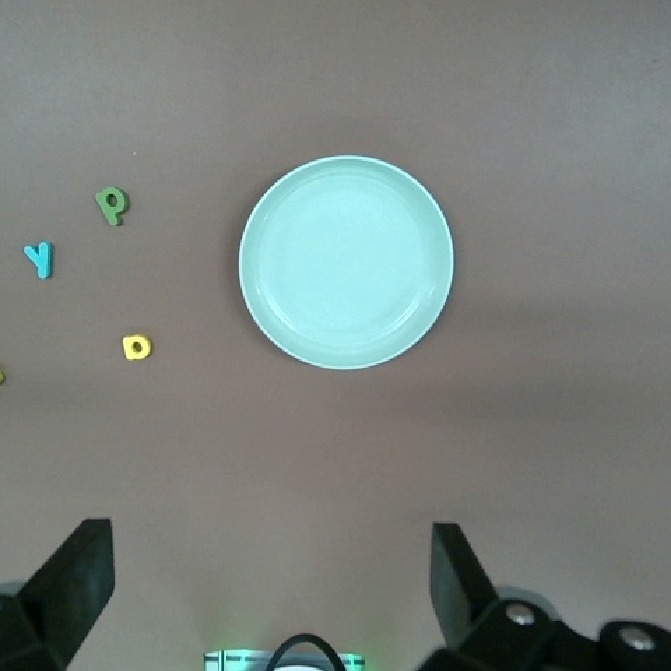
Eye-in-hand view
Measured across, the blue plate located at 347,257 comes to 197 mm.
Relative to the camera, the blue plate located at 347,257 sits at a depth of 517 mm.
